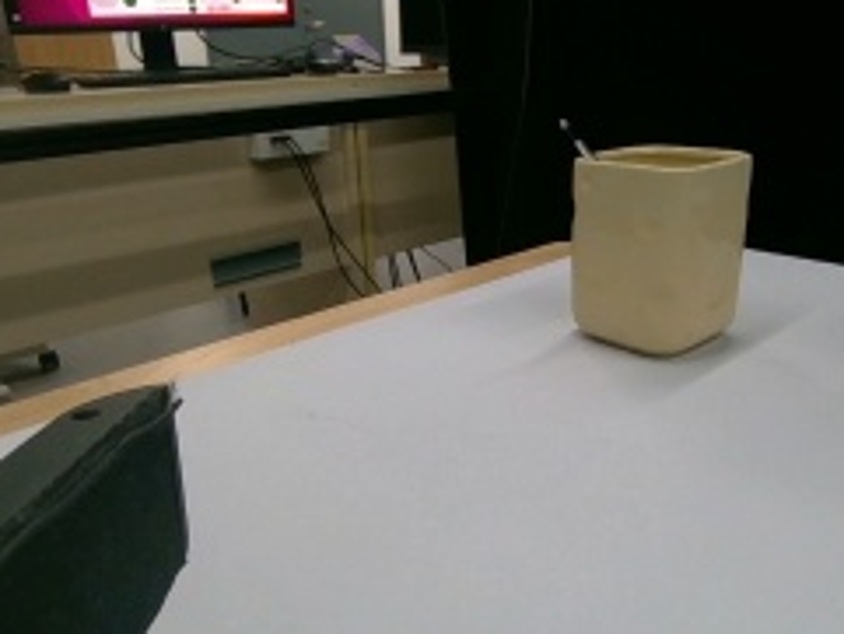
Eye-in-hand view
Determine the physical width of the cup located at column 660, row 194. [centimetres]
9.5

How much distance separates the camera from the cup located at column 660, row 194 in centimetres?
40.1

